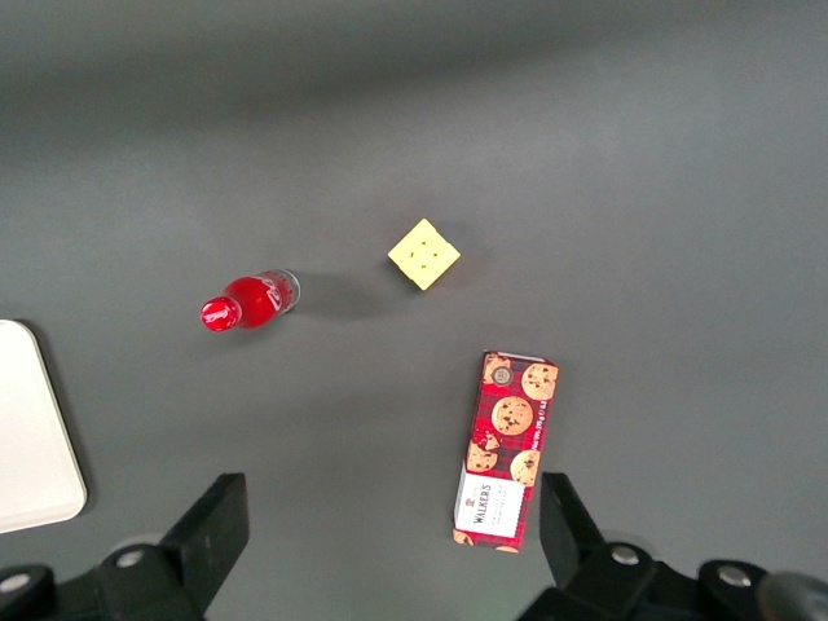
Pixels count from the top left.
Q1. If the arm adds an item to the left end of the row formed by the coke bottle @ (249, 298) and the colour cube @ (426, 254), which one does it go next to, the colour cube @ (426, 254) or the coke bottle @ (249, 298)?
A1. the coke bottle

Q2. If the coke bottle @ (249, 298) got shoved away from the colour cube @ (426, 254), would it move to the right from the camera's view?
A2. no

